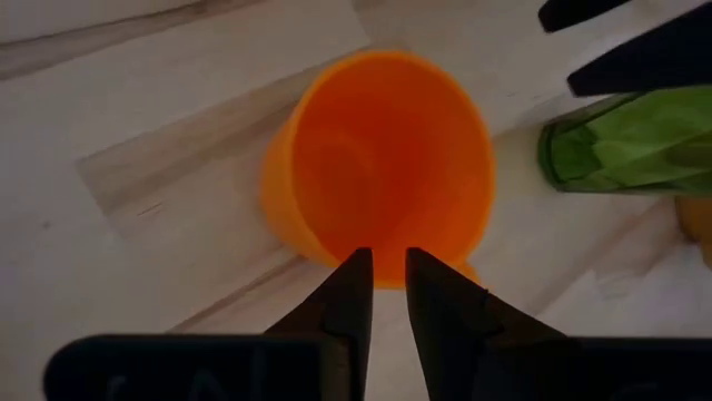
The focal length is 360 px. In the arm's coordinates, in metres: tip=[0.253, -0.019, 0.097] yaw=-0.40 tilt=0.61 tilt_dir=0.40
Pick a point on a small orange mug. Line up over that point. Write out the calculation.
Small orange mug: at (379, 170)
Where the gripper would land: (295, 251)
Error right in the picture ≈ 0.044 m
Error up in the picture ≈ 0.046 m
Picture right, in the arm's axes = (cos(yaw), sin(yaw)) = (cos(-0.40), sin(-0.40)) = (0.921, -0.389)
Picture up, in the arm's axes = (-sin(yaw), cos(yaw)) = (0.389, 0.921)
Move = error right × picture right + error up × picture up = 0.044 × (0.921, -0.389) + 0.046 × (0.389, 0.921) = (0.058, 0.025) m
New position = tip + move = (0.253, -0.019) + (0.058, 0.025) = (0.311, 0.006) m
Length of the move = √(0.058² + 0.025²) = 0.063 m
Lined up to begin with (within 0.02 m)? 0.063 ≥ 0.02, so no
